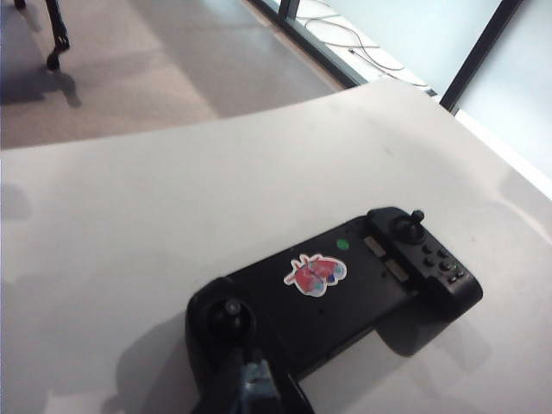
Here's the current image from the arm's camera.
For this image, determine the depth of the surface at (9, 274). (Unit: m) 0.266 metres
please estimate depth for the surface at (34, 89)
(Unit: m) 1.429 metres
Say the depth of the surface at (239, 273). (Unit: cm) 27.0 centimetres
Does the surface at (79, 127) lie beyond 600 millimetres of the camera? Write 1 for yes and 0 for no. 1
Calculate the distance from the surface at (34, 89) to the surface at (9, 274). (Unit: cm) 144.7 centimetres
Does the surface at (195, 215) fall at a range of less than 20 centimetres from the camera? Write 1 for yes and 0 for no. 0
